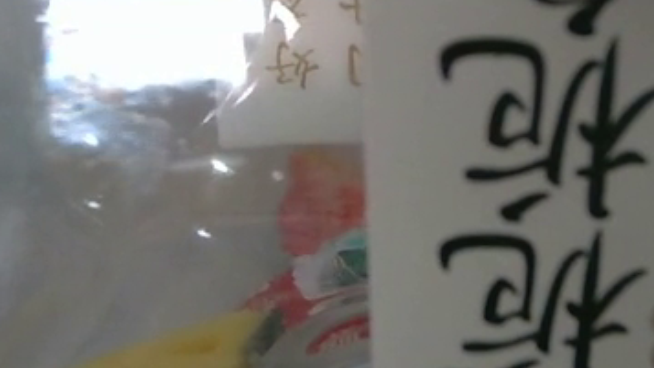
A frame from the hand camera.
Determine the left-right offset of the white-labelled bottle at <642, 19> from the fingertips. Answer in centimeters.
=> Right by 2.2 cm.
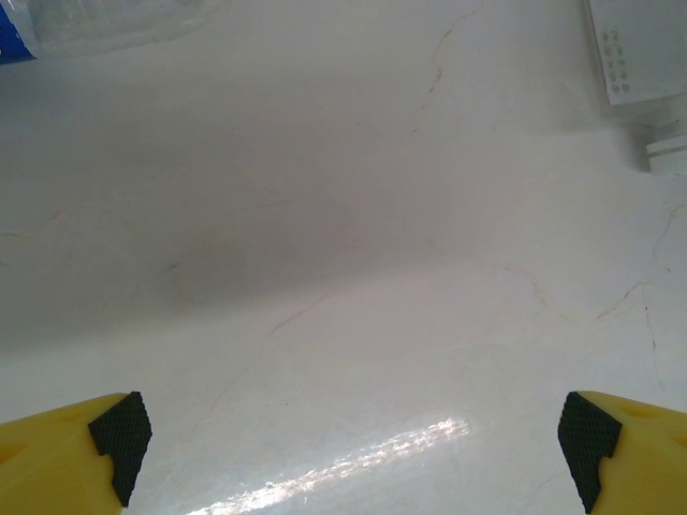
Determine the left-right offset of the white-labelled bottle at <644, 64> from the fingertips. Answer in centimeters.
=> Right by 16.6 cm.
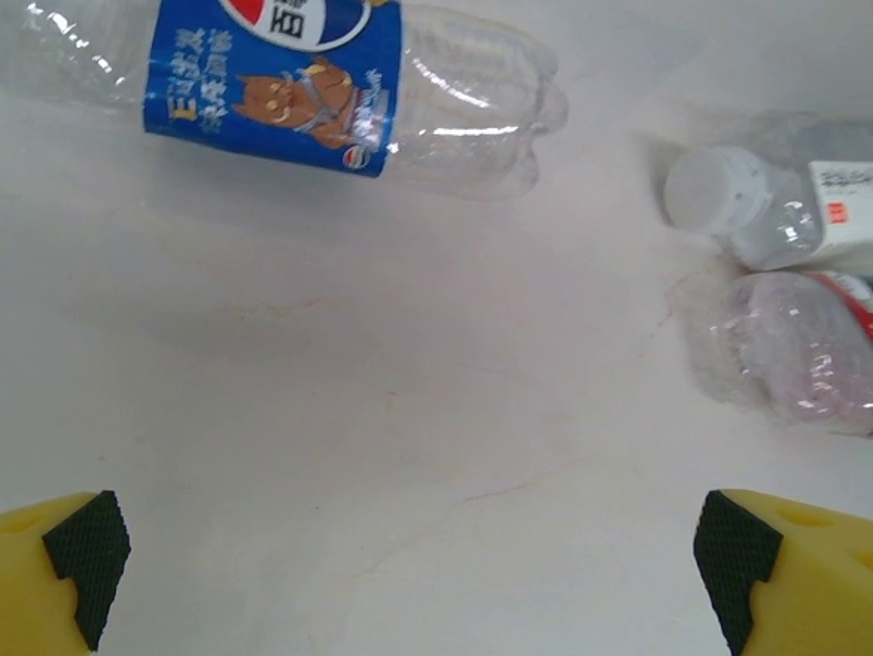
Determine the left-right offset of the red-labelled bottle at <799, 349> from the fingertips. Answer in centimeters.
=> Right by 15.4 cm.
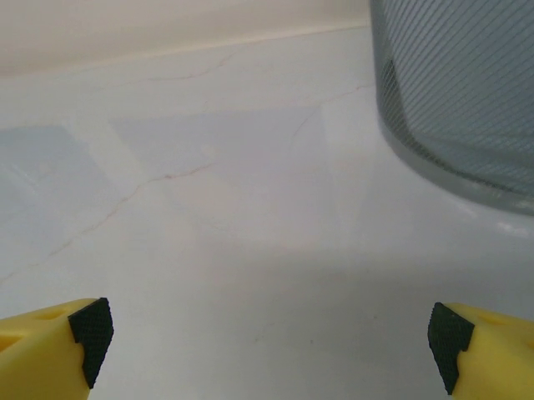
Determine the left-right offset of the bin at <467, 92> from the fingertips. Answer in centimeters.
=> Right by 9.3 cm.
